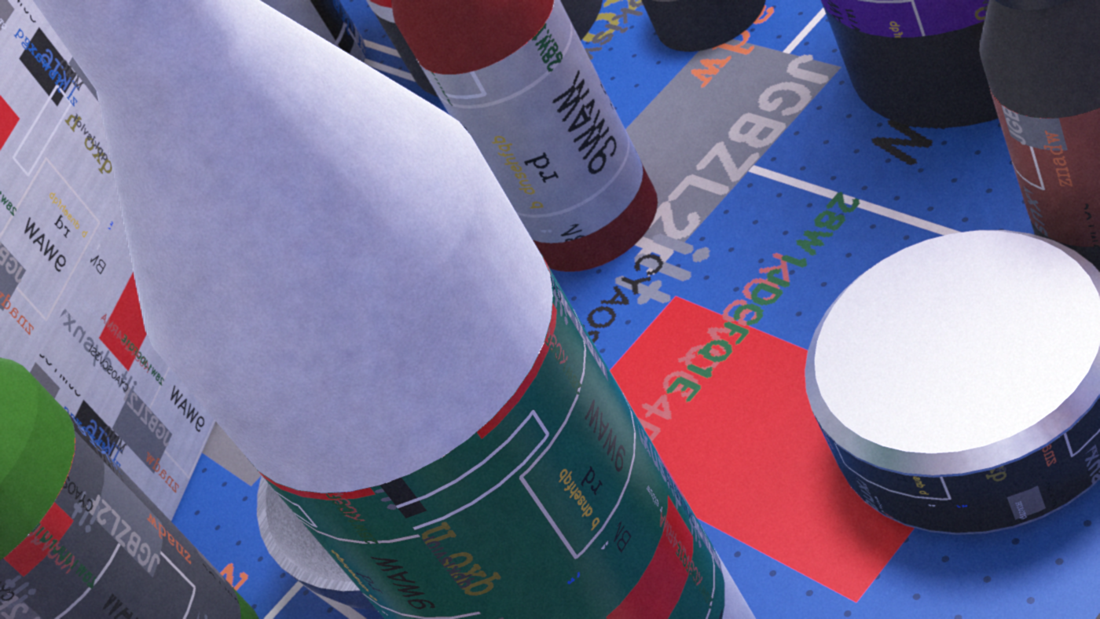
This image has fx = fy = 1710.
### From the camera's point of view, is the can located at 964,381 more than 70 centimetres away? Reply YES or NO.
NO

### At what distance from the camera does the surface at 384,109 appear?
32.1 centimetres

### What distance separates the surface at 148,305 from the camera?
33.0 centimetres

### If I'm looking through this camera, how far away is the surface at 889,358?
46.2 centimetres

### Estimate the distance between the camera and the surface at 867,353.
46.6 centimetres

### What's the z-distance of the surface at 79,212 from the camera?
56.1 centimetres

### Report the depth value at the surface at 586,488.
36.5 centimetres

### is the surface at 218,503 further away than 78 centimetres from cam
Reply YES or NO.
NO

